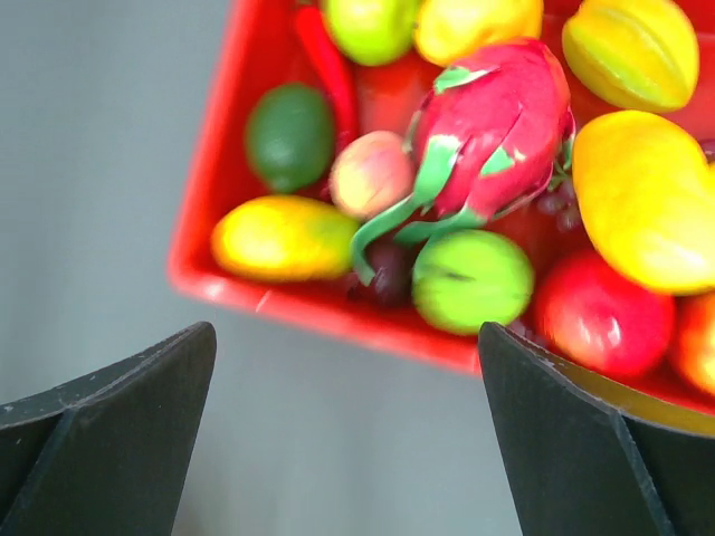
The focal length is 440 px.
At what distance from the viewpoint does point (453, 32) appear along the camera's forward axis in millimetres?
311

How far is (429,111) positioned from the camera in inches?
11.50

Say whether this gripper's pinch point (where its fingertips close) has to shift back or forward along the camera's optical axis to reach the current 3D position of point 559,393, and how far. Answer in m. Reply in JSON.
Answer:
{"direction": "back", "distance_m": 0.056}

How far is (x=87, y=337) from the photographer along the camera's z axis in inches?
16.40

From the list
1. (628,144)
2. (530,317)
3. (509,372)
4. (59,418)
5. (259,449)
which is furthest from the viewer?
(259,449)

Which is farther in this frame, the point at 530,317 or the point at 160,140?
the point at 160,140

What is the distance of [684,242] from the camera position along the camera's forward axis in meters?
0.225

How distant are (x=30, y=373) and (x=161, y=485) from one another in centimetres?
42.3

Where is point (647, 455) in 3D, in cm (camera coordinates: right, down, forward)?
(4.4, 2.8, 6.5)

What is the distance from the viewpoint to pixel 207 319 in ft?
1.297

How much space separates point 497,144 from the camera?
27.0cm

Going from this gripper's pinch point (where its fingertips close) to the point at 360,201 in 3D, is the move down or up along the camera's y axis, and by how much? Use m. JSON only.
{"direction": "up", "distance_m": 0.071}

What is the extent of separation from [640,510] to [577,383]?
30 millimetres

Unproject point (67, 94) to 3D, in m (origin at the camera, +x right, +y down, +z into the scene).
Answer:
(-0.299, -0.183, 0.447)

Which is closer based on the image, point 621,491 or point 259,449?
point 621,491

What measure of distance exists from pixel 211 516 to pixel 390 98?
39.7 cm

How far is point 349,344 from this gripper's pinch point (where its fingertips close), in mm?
225

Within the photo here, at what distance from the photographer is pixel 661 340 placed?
27.2 centimetres

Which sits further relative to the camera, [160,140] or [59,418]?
[160,140]

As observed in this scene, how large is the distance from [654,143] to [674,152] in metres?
0.012

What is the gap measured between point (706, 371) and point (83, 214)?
526 mm

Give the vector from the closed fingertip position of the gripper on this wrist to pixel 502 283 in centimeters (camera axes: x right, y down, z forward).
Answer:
(9.9, -1.3, 13.9)

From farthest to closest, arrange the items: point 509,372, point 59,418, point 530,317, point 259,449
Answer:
1. point 259,449
2. point 530,317
3. point 509,372
4. point 59,418

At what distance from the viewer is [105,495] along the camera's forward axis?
83 mm

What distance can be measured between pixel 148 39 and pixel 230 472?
423 millimetres

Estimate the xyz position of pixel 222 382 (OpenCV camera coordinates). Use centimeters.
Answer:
(-12.0, 9.9, 38.9)

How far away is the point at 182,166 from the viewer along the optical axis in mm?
412
